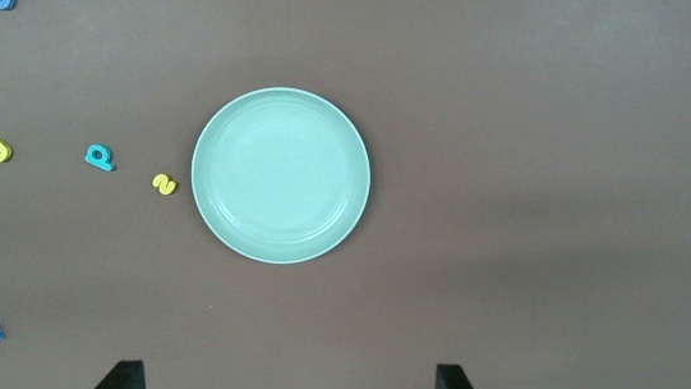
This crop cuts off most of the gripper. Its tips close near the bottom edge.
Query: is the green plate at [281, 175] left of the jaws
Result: Yep
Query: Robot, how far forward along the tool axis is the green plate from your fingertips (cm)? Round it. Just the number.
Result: 41
